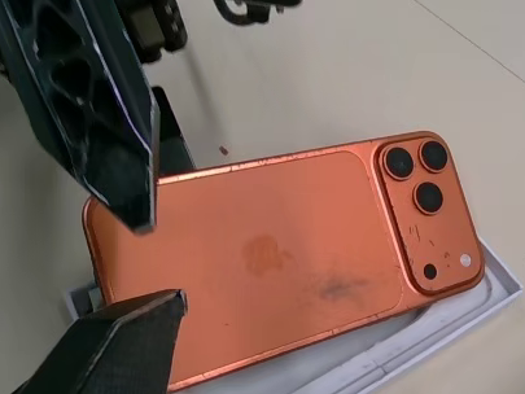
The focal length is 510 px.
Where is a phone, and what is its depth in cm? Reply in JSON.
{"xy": [291, 250], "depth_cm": 20.9}
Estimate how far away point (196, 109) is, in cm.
30.7
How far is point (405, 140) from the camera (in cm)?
24.2
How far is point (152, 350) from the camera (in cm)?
8.6
